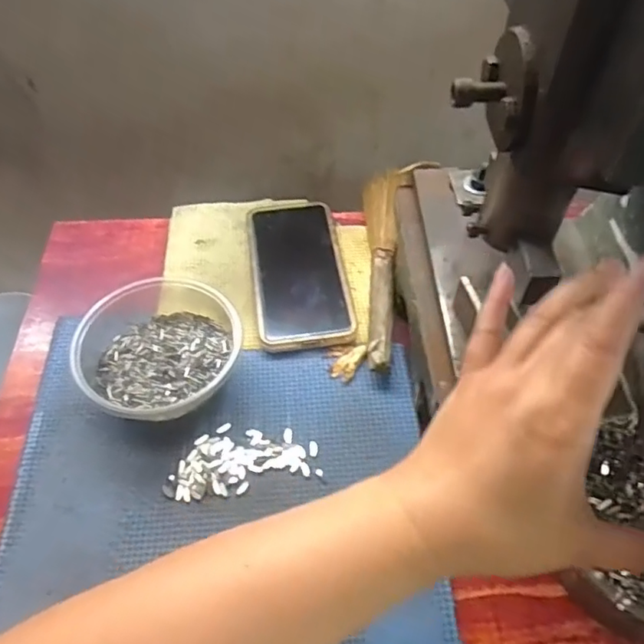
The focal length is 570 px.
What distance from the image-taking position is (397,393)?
423mm

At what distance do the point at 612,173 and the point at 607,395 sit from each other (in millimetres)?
89

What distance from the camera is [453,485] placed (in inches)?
9.60

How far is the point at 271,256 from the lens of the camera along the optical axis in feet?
1.636

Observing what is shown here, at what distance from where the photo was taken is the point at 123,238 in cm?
53.7

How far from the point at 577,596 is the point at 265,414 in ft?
0.752

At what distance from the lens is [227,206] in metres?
0.551

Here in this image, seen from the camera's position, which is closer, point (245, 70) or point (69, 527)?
point (69, 527)

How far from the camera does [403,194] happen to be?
464mm

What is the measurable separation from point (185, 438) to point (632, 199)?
13.47 inches

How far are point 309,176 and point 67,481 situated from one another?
1.546 feet

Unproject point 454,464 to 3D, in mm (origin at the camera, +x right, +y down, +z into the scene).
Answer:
(58, 63, 251)

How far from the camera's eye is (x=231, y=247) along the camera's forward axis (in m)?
0.522

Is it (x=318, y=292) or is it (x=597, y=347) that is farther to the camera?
(x=318, y=292)

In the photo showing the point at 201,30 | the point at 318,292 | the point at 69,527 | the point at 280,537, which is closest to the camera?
the point at 280,537

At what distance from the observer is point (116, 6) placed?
1.952 feet

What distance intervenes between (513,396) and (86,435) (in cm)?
30.0

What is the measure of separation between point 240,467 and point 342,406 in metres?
0.084

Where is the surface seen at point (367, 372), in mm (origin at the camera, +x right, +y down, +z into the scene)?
(34, 38, 432)

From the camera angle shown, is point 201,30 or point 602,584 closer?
point 602,584

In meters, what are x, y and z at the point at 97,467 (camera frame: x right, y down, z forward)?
(-0.153, 0.099, 0.392)

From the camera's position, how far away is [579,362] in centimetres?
23.8

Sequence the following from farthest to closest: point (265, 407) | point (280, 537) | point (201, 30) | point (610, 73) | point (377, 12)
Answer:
point (201, 30) > point (377, 12) > point (265, 407) > point (280, 537) > point (610, 73)
